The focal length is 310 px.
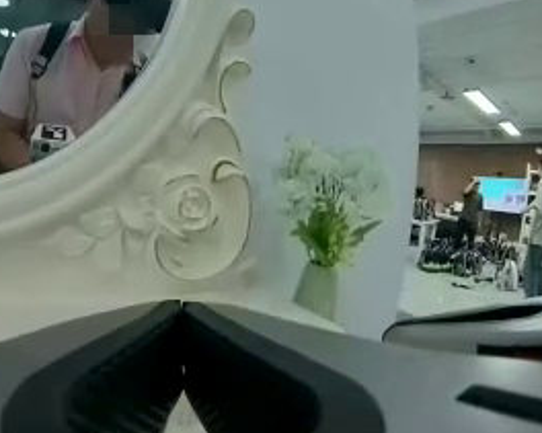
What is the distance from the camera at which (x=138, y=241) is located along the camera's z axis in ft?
0.928

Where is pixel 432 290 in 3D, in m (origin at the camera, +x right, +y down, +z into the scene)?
(2.159, 1.016, 4.238)

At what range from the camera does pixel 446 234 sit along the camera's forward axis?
5659 millimetres

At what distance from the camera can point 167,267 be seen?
1.000ft

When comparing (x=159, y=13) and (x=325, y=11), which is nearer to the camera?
(x=159, y=13)

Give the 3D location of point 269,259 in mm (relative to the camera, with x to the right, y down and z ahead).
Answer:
(-1, 57, 420)

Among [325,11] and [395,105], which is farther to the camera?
[395,105]

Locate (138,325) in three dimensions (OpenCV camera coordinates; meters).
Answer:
(-0.039, 0.036, 0.091)

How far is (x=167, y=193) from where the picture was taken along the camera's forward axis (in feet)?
0.927

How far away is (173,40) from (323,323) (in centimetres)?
31.5

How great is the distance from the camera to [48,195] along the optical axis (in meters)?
0.208

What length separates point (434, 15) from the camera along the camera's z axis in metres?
2.340

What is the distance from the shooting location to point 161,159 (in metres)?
0.284

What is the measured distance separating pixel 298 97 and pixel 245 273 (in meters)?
0.252

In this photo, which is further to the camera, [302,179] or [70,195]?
[302,179]

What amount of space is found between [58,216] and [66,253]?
39 mm

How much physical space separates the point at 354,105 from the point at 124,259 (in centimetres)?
45.6

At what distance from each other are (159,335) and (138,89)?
0.748ft

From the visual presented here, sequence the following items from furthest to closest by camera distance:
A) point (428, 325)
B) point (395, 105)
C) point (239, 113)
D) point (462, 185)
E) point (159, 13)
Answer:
1. point (462, 185)
2. point (395, 105)
3. point (239, 113)
4. point (159, 13)
5. point (428, 325)

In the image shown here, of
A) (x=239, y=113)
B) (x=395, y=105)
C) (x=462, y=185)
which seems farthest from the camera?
(x=462, y=185)

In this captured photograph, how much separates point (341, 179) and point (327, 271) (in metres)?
0.132

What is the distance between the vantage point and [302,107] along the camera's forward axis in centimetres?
43.7

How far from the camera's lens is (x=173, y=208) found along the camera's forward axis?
11.14 inches
